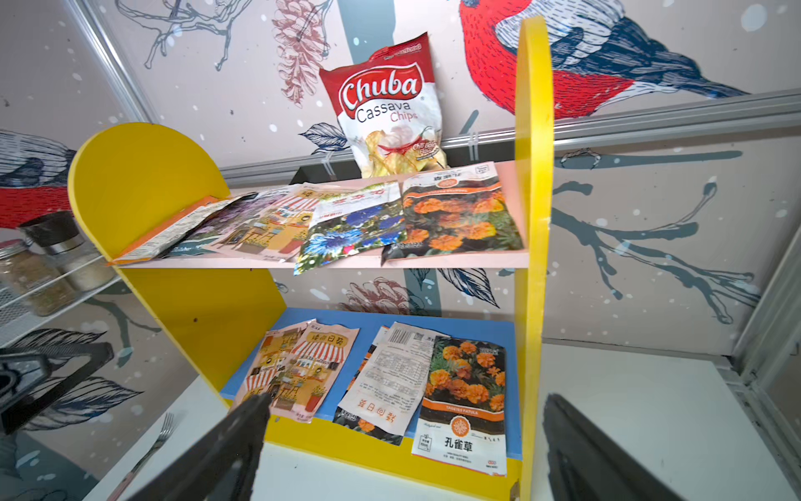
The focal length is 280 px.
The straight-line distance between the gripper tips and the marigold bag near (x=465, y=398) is 344 millimeters.
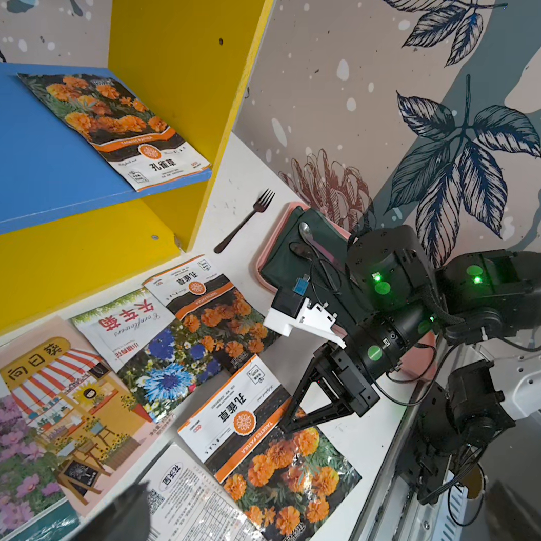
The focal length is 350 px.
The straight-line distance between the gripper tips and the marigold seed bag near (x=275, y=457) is 332 millimeters.
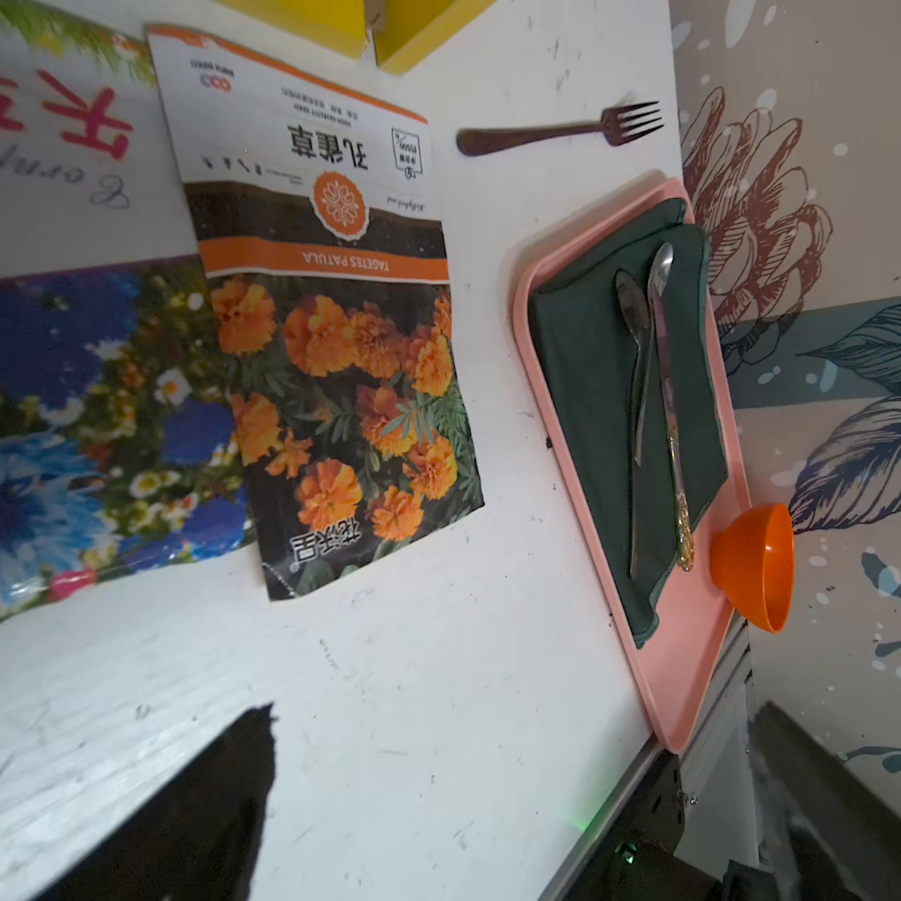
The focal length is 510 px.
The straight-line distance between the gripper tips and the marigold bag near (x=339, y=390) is 139 millimeters.
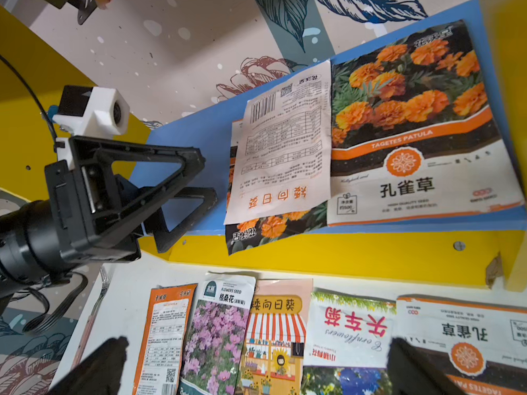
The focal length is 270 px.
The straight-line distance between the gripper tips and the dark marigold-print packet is 151 millimeters.
